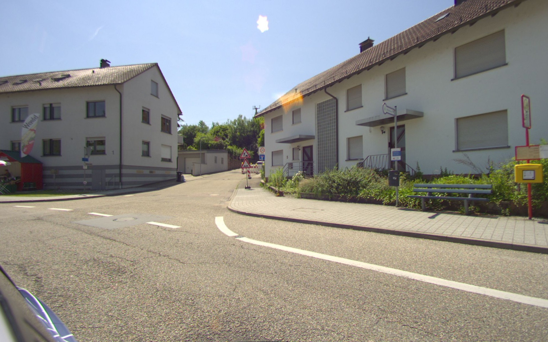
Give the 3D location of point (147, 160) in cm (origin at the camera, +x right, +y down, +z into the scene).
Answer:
(-1044, -80, 2440)

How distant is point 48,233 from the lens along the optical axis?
741cm

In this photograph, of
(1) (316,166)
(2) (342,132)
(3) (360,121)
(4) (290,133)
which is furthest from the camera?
(4) (290,133)

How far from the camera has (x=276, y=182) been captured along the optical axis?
17.4 meters

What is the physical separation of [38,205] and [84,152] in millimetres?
9035

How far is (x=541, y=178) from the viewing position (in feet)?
21.1

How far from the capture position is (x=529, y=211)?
7.10 meters

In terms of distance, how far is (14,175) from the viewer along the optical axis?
22.4 meters

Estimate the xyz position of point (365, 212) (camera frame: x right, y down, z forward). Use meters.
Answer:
(3.00, 1.28, 8.88)

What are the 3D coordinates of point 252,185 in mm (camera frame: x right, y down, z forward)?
(-1438, 1302, 24057)

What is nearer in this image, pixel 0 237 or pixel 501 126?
pixel 0 237

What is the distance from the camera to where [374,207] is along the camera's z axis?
970 centimetres

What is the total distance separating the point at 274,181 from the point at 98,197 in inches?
411

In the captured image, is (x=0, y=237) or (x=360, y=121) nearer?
(x=0, y=237)

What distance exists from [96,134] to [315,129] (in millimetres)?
16589

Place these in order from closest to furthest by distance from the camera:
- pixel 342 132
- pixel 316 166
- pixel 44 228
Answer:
pixel 44 228, pixel 342 132, pixel 316 166

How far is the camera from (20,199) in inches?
633

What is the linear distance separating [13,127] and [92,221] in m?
21.3

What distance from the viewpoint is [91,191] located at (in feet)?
71.0

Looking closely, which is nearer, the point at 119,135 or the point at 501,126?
the point at 501,126

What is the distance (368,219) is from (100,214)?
30.8ft

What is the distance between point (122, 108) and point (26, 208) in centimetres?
1053

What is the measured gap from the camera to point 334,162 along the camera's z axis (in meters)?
17.5
